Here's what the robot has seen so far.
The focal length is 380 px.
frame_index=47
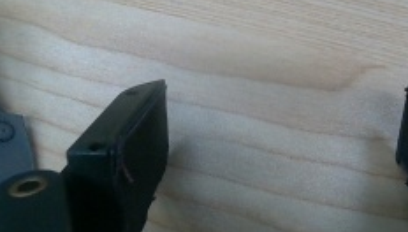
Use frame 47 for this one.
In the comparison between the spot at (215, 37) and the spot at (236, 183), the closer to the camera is the spot at (236, 183).
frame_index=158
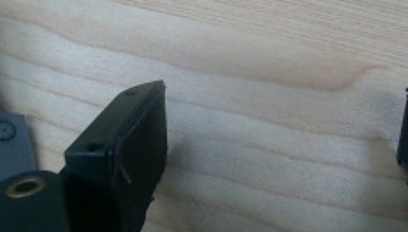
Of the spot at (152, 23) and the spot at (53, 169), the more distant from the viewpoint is the spot at (152, 23).
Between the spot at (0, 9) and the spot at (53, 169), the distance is 0.071 m.
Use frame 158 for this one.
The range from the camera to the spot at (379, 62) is 0.118 m.
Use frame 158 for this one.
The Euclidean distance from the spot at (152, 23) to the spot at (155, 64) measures 0.017 m.
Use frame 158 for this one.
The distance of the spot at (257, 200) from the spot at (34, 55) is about 0.087 m.
